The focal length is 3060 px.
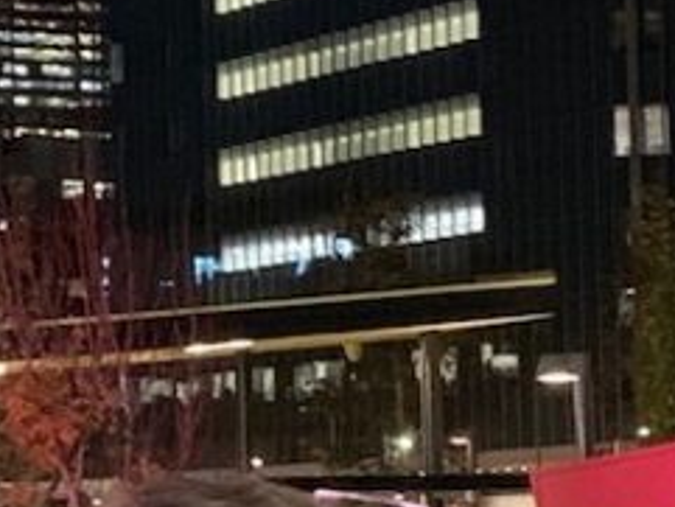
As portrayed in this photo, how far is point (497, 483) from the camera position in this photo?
1987cm

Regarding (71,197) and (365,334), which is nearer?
(365,334)

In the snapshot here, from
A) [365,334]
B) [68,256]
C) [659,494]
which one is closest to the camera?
[659,494]

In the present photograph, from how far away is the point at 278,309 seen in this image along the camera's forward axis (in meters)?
34.6

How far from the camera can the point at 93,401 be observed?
59133mm

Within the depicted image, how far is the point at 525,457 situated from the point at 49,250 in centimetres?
1308

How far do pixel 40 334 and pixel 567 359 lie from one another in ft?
98.8

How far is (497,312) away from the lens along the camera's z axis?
101 feet

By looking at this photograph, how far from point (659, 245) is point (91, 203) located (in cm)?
1260

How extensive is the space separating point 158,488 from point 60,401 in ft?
182

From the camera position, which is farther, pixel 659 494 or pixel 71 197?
pixel 71 197

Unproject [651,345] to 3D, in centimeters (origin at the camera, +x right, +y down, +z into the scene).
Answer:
(695, 205, 6800)

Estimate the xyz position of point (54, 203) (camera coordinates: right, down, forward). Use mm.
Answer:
(-6973, -1244, 75312)

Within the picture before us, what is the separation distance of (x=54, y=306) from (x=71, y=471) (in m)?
11.6

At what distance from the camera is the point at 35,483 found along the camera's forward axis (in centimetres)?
5643

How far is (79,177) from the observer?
73.5m

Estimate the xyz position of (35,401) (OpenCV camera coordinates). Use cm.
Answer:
(-575, 282, 5798)

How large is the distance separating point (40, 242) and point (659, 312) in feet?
47.0

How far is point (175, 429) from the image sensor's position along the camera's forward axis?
77598 mm

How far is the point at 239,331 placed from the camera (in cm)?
3569

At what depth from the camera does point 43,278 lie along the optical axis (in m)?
68.8

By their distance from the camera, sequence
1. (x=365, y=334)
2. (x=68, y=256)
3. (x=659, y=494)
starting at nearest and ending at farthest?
(x=659, y=494) < (x=365, y=334) < (x=68, y=256)
